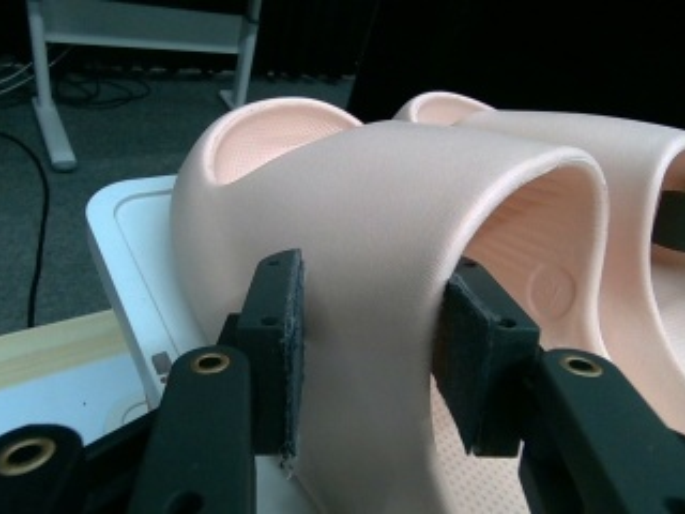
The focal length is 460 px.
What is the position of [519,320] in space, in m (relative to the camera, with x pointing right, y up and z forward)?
(0.028, -0.010, 0.074)

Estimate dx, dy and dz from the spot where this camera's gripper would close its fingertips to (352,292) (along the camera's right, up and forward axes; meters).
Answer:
(-0.004, -0.001, -0.017)

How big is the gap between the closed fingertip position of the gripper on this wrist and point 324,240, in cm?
1.6

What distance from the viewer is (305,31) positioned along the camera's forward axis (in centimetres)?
231.1

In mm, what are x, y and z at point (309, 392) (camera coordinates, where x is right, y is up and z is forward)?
(-7, -30, 103)

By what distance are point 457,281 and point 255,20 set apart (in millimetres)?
1967

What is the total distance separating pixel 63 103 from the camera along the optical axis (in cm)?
167.9

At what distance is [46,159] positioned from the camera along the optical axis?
1442mm

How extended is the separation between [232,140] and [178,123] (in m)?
1.818

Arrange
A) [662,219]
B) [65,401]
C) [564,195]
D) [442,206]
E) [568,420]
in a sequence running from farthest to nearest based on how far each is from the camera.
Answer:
[65,401]
[662,219]
[564,195]
[442,206]
[568,420]

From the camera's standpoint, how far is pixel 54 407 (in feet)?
0.894

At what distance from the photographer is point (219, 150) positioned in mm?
179

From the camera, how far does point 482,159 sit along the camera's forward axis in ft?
0.327

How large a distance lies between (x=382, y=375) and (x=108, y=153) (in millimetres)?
1719

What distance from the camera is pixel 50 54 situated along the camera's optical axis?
66.52 inches

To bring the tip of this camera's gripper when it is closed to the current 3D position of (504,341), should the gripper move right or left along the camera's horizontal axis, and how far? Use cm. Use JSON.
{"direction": "right", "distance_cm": 1.9}

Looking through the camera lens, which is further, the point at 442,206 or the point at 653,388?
the point at 653,388

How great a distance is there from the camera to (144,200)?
180 mm

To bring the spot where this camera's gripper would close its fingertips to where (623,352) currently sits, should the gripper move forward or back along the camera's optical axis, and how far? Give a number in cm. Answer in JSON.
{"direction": "forward", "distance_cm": 4.9}

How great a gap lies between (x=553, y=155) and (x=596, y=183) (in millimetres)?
27

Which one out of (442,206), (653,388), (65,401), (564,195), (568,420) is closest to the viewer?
(568,420)

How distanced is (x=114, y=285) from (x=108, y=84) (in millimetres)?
2082

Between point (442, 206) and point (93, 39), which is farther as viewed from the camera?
point (93, 39)

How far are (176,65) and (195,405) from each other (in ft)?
7.702

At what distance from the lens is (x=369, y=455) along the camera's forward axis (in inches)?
3.83

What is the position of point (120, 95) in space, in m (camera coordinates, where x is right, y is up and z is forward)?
(-0.903, 0.659, 1.842)

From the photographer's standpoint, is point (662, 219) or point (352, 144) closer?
point (352, 144)
